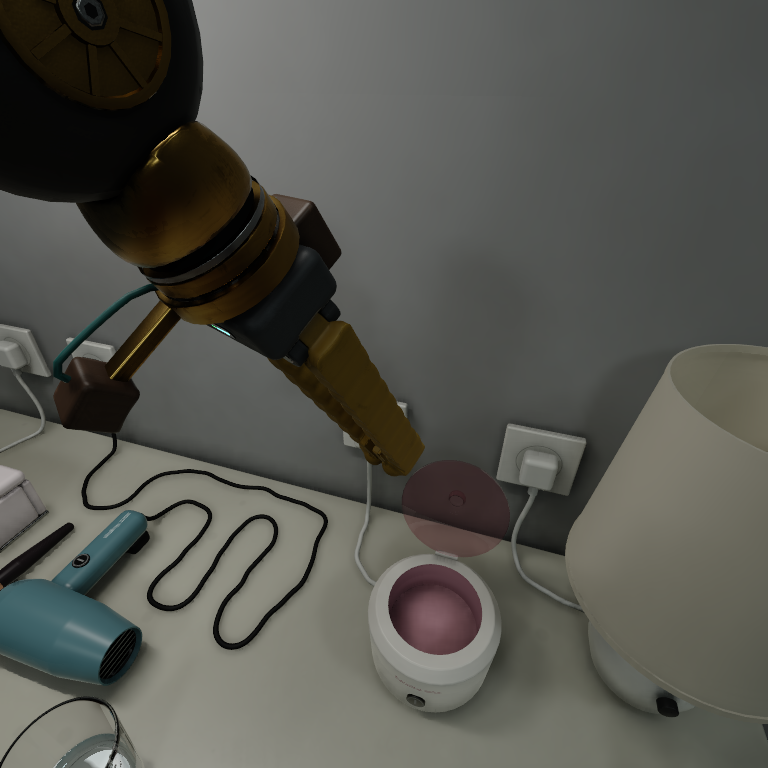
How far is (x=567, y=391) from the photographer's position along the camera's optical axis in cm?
45.9

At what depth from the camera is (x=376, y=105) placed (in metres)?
0.376

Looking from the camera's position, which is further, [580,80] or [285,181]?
[285,181]

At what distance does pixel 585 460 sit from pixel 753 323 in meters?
0.202

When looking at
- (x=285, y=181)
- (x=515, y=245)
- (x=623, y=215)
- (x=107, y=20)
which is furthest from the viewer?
(x=285, y=181)

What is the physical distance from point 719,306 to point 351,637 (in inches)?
19.01

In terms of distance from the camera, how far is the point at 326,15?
1.161 ft

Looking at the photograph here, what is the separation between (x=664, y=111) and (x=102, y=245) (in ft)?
1.963

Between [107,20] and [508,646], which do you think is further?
[508,646]

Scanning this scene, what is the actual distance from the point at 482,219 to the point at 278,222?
25.6cm

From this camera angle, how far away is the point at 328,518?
2.046 feet

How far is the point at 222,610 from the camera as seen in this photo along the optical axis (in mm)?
507

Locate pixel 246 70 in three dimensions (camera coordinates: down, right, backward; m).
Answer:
(-0.278, -0.122, -0.394)

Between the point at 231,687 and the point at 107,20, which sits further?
the point at 231,687

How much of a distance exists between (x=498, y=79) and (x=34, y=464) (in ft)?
2.707

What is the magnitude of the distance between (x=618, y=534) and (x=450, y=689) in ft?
0.674

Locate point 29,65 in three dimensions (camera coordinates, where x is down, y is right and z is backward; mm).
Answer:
(-72, -80, -101)

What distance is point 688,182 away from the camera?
33.8cm

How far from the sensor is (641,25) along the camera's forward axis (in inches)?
11.87

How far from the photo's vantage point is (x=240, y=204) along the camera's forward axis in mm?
166

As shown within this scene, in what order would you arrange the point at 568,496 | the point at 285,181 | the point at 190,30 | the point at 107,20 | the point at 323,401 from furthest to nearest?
the point at 568,496
the point at 285,181
the point at 323,401
the point at 190,30
the point at 107,20

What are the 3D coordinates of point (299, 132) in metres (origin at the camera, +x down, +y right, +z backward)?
(-0.231, -0.078, -0.407)

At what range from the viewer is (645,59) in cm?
31.0
